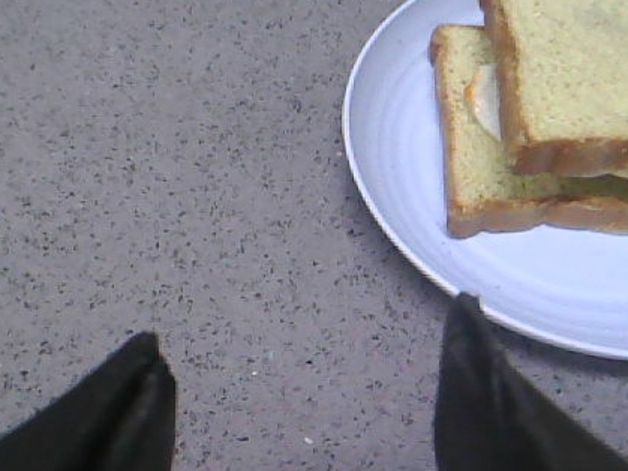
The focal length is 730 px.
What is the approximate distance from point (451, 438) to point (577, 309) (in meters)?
0.205

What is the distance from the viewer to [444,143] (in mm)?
331

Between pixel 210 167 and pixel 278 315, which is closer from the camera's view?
pixel 278 315

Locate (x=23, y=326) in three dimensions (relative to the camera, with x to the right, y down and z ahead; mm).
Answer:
(-121, 38, 308)

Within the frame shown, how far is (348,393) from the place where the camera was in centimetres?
28.7

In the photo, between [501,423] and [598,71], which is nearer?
[501,423]

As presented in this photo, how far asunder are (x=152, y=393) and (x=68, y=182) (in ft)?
0.876

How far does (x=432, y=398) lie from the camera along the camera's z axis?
0.935ft

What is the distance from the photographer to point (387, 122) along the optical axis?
13.64 inches

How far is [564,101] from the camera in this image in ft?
0.924

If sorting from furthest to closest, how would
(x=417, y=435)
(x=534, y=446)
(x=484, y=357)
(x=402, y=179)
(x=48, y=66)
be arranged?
(x=48, y=66) → (x=402, y=179) → (x=417, y=435) → (x=484, y=357) → (x=534, y=446)

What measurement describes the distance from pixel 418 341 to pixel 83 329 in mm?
138

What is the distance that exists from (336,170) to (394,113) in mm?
40

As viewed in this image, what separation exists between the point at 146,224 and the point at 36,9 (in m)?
0.170

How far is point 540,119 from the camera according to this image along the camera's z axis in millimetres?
274

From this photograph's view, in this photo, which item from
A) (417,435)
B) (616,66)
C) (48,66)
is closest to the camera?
(417,435)

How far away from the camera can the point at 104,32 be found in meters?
0.407

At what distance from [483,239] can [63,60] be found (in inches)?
9.47

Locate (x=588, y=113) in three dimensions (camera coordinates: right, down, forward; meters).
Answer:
(0.104, -0.046, 0.279)

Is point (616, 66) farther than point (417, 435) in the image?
Yes

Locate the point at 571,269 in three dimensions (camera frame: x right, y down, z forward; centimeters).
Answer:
(10.9, 1.4, 31.1)

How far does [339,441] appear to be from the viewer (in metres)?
0.276

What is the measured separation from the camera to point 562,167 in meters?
0.278
